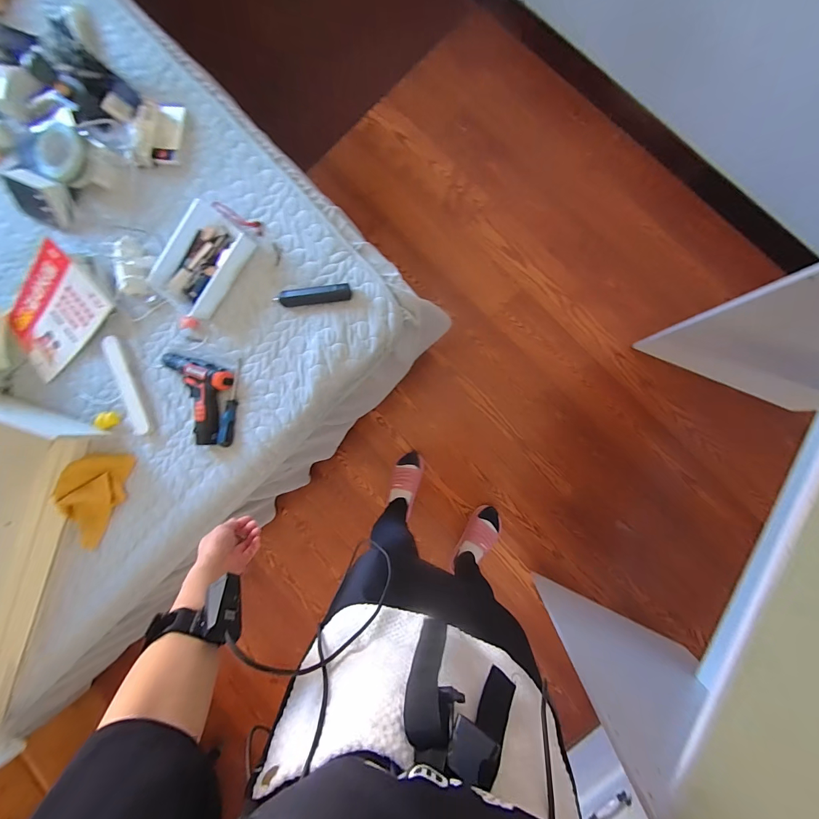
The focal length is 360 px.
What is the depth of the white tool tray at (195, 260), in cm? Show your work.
Edges: (226, 219), (171, 303)
Actual size parallel to the image plane ≈ 23.1 cm
Apparent size = √((226 - 171)² + (303 - 219)²) = 100 px
Depth = focal length · actual size / apparent size = 360 · 23.1 / 100 = 83.2 cm
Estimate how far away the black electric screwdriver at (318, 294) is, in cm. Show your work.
Edges: (276, 300), (352, 291)
Actual size parallel to the image plane ≈ 16.6 cm
Apparent size = √((352 - 276)² + (300 - 291)²) = 77 px
Depth = focal length · actual size / apparent size = 360 · 16.6 / 77 = 77.6 cm
